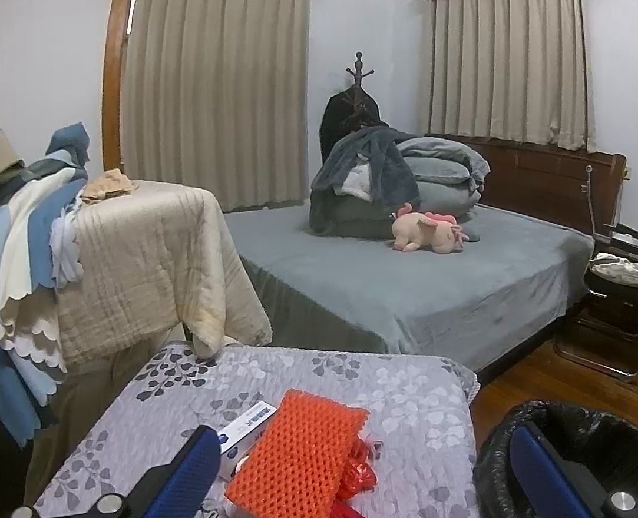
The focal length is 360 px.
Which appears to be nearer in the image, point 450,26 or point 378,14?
point 450,26

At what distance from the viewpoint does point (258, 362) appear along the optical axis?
628 millimetres

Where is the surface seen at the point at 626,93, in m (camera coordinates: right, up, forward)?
(1.947, 1.255, 1.569)

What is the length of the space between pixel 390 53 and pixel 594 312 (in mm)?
2967

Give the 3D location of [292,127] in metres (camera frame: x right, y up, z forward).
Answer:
(-0.237, 1.089, 2.840)

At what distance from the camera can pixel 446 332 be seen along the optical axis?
38.78 inches

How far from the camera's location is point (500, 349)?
3.849ft

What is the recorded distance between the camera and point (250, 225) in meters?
1.985

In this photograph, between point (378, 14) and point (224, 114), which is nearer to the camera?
point (224, 114)

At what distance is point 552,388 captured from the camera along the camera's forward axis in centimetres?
119.1

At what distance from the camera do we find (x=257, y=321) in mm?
850

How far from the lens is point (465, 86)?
2.570m

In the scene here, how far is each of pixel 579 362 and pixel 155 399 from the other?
172.3cm

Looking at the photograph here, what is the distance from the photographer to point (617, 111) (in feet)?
5.436

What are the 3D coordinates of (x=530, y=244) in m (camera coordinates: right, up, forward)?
(1.029, 0.107, 1.564)

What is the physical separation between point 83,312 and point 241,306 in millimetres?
359

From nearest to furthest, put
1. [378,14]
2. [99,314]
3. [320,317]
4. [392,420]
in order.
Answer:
[392,420]
[99,314]
[320,317]
[378,14]

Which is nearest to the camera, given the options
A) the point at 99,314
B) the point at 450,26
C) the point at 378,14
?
the point at 99,314

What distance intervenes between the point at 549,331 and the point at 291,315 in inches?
52.87

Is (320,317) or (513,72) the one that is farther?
(513,72)

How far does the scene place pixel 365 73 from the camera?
291.8 centimetres

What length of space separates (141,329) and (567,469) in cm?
73.0

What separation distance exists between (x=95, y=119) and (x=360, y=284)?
222.8 centimetres
